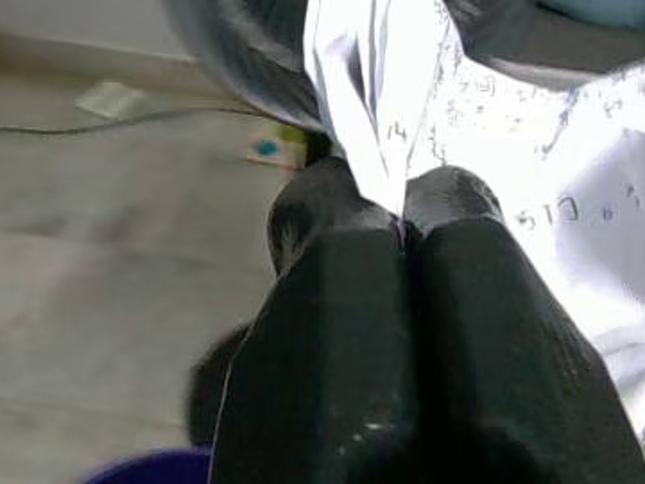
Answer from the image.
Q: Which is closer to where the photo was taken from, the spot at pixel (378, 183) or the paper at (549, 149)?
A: The spot at pixel (378, 183).
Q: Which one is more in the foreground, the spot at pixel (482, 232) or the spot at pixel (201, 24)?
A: The spot at pixel (482, 232).
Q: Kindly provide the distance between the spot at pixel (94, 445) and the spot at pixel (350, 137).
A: Approximately 90.8 cm.
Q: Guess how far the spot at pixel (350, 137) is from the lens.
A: Approximately 8.6 cm.
